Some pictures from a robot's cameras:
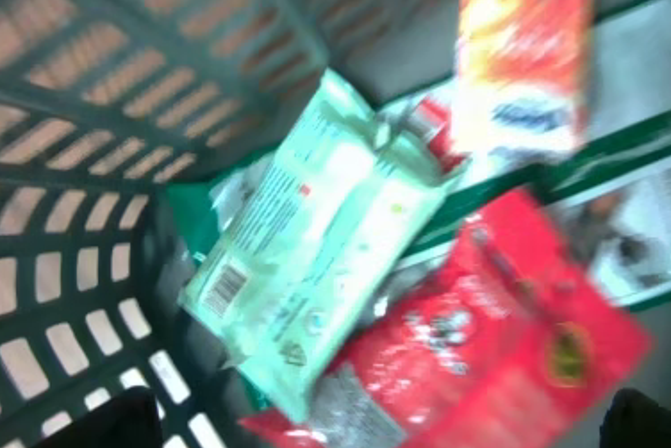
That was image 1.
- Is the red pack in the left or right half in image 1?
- Right.
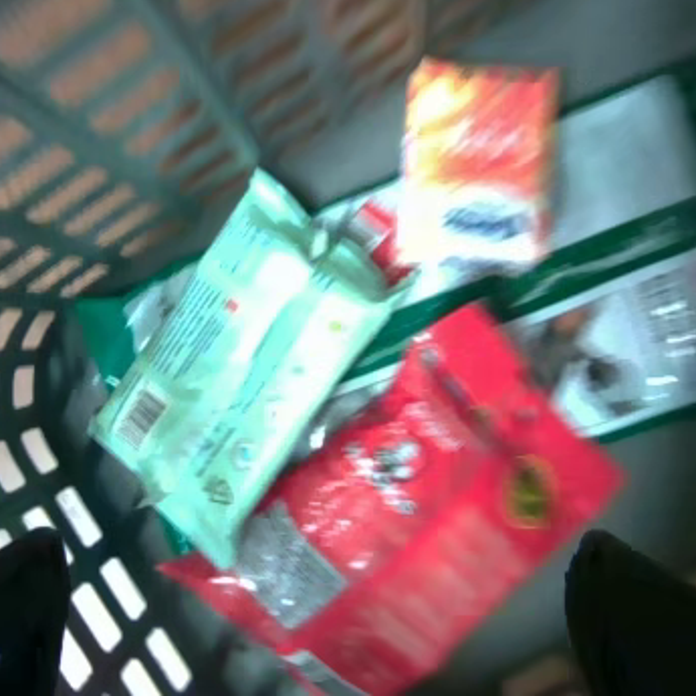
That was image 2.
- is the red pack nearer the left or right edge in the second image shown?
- Right.
